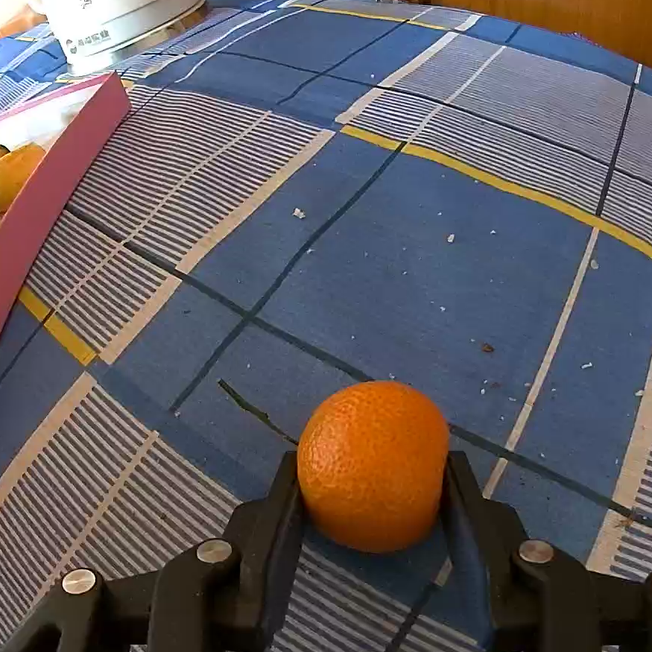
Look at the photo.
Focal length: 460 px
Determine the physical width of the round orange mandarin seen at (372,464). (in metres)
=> 0.035
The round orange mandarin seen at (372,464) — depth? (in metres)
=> 0.095
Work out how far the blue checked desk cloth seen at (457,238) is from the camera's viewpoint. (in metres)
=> 0.172
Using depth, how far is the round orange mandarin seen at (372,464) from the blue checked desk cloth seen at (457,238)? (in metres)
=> 0.106
